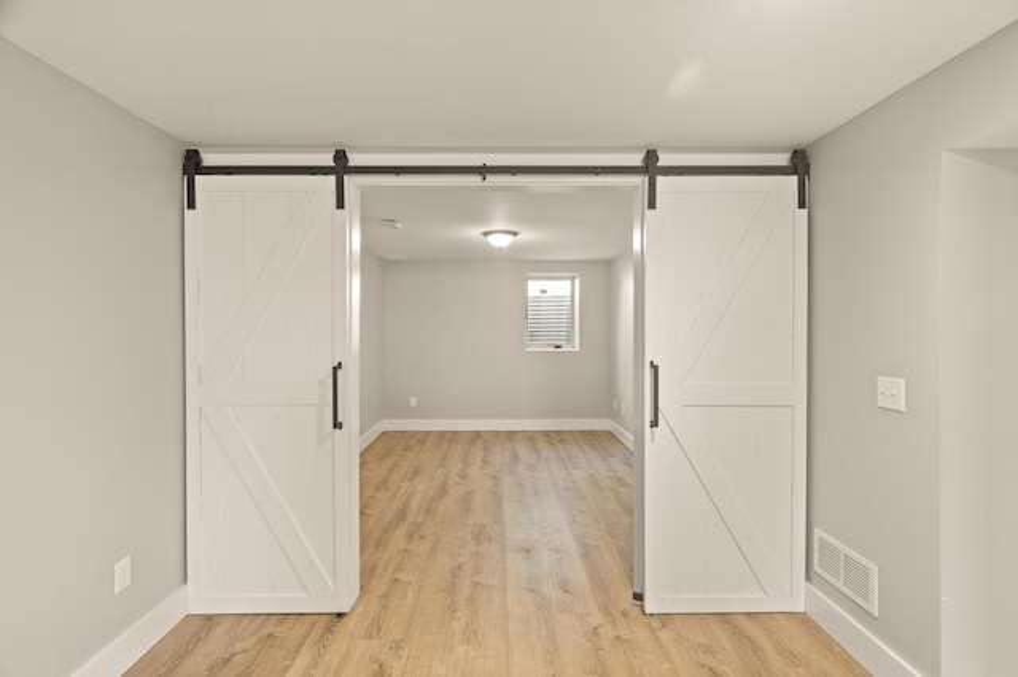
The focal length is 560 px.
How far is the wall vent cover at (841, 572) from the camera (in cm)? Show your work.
Opposite edges: (814, 528), (876, 617)
True size ≈ 48.6 cm
Size in pixels = √((876 - 814)² + (617 - 528)²) = 108 px
Depth = focal length · true size / size in pixels = 560 · 48.6 / 108 = 252.0 cm
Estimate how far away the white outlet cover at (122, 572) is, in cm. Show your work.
Opposite edges: (129, 555), (114, 593)
True size ≈ 16.8 cm
Size in pixels = √((129 - 114)² + (593 - 555)²) = 41 px
Depth = focal length · true size / size in pixels = 560 · 16.8 / 41 = 229.5 cm
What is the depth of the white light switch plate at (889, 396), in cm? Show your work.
Opposite edges: (890, 376), (890, 410)
True size ≈ 13.4 cm
Size in pixels = 410 - 376 = 34 px
Depth = focal length · true size / size in pixels = 560 · 13.4 / 34 = 220.7 cm
